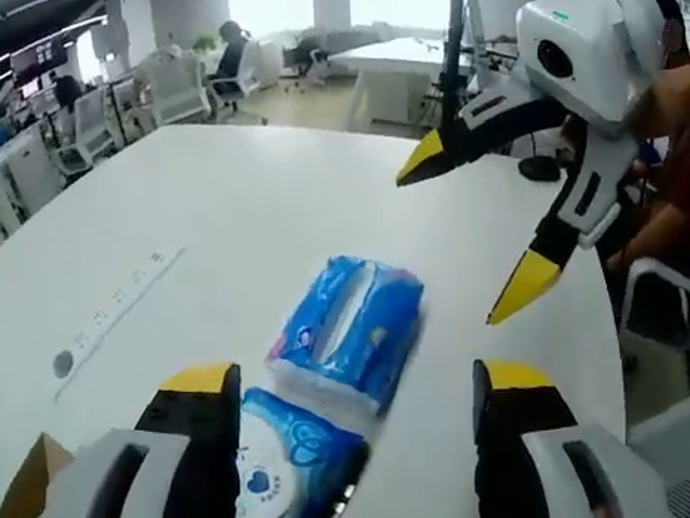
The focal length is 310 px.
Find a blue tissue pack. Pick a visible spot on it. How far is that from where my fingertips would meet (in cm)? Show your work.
Where the fingertips would meet: at (344, 348), depth ≈ 12.4 cm
Blue tissue pack: at (352, 373), depth ≈ 20.9 cm
Forward = object depth − fingertip depth = 20.9 − 12.4 = 8.5 cm
Right of the fingertips ≈ 0.4 cm
Down from the fingertips ≈ 5.4 cm
Total distance = √(forward² + right² + down²) = √(8.5² + 0.4² + 5.4²) = 10.1 cm
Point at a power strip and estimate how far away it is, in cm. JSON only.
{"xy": [147, 276], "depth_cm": 35.8}
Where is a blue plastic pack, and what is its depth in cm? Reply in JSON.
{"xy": [299, 462], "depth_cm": 14.8}
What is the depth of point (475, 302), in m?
0.32
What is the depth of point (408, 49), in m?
2.24
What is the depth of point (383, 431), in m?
0.22
